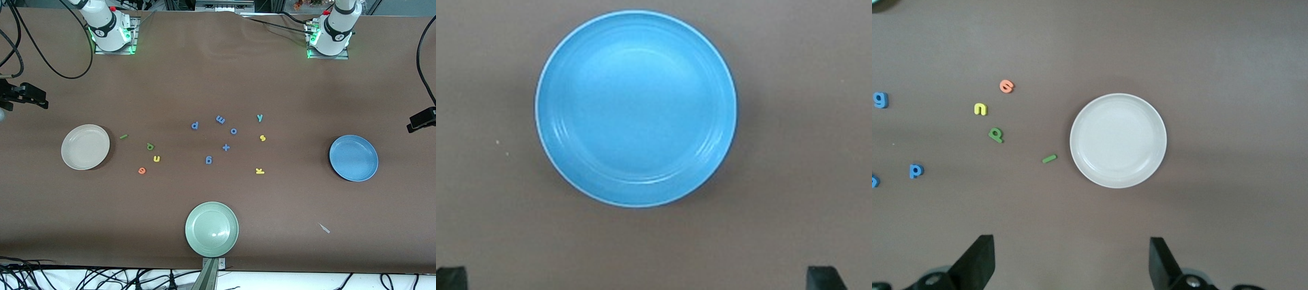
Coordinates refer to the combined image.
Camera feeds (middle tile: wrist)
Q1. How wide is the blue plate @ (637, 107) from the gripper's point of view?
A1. 19.9 cm

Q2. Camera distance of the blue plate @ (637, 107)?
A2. 58.2 cm

